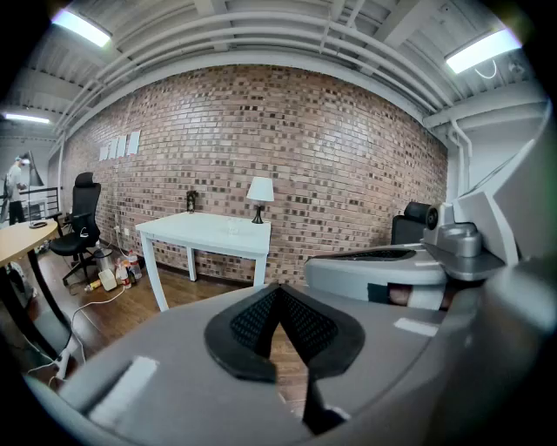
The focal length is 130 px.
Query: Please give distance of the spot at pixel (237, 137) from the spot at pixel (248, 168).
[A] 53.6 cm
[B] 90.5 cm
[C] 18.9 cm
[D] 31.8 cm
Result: [D]
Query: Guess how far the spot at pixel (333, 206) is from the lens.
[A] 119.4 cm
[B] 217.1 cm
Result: [A]
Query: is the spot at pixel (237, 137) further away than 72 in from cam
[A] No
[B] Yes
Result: [A]
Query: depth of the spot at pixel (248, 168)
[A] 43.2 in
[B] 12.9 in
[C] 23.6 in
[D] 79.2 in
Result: [A]
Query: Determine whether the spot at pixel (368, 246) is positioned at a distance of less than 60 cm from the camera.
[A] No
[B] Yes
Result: [A]
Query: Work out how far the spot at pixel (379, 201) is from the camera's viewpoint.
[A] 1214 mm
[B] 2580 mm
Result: [A]
